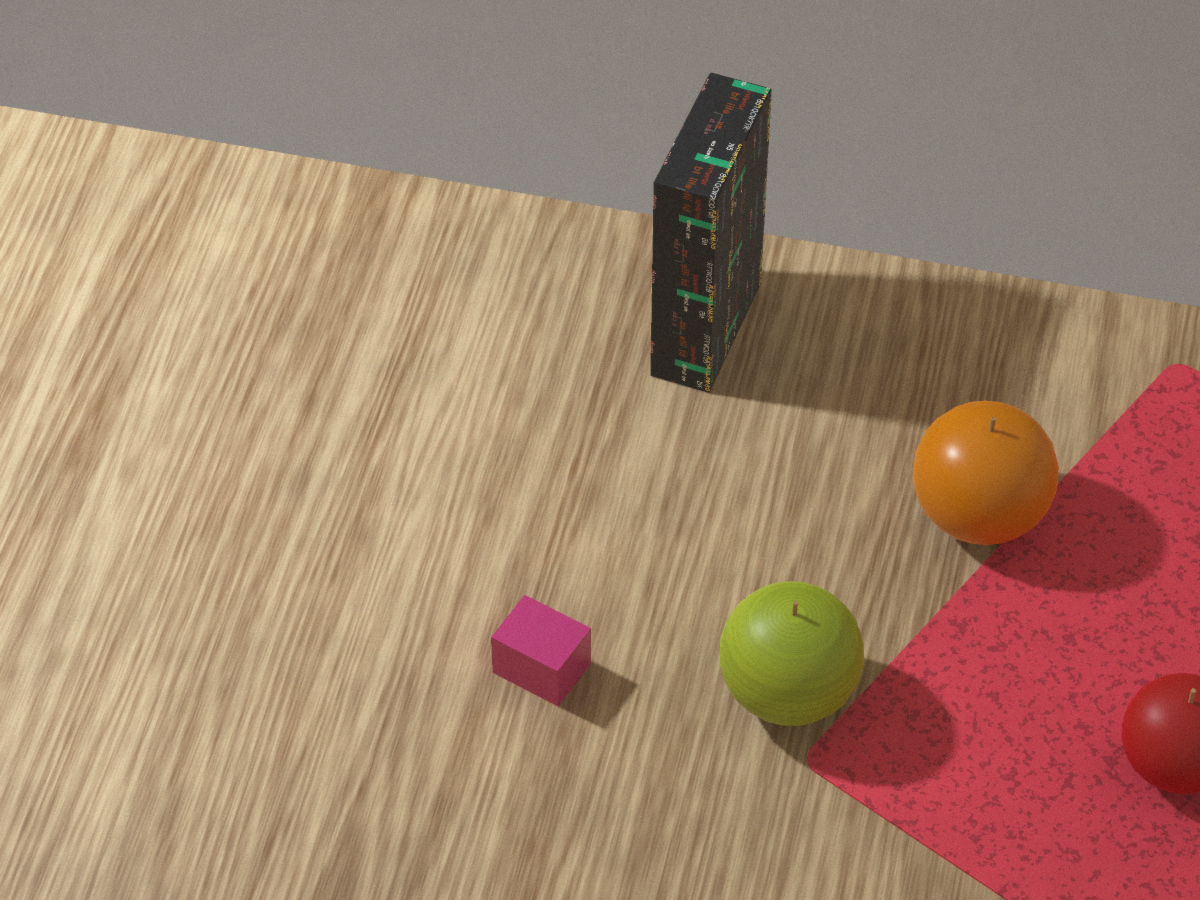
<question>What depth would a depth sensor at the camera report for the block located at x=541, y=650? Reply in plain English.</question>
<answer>Approximately 1.74 meters.</answer>
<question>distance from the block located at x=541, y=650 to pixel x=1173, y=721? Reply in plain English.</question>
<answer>Somewhere around 0.33 meters.</answer>
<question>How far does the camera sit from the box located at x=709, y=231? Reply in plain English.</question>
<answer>1.79 meters.</answer>
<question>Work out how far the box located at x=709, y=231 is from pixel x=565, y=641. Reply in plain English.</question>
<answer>Just about 0.24 meters.</answer>
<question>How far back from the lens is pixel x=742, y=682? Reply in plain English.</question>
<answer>I'd estimate 1.71 meters.</answer>
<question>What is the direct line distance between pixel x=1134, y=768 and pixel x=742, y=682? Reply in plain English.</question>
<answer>It comes to 0.21 meters.</answer>
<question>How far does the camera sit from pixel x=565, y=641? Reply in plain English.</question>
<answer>About 1.75 meters from the camera.</answer>
